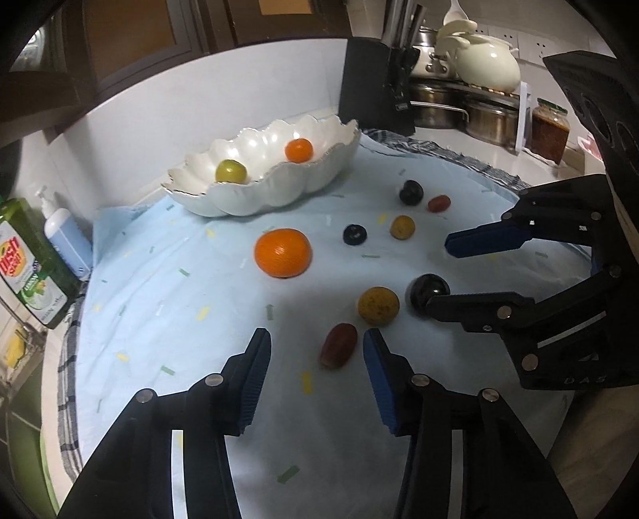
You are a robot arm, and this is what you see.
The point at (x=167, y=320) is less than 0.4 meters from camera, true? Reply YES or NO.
YES.
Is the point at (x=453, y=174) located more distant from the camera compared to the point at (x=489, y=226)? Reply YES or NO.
YES.
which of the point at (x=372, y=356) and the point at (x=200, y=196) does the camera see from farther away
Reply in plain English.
For the point at (x=372, y=356) versus the point at (x=200, y=196), the deeper object is the point at (x=200, y=196).
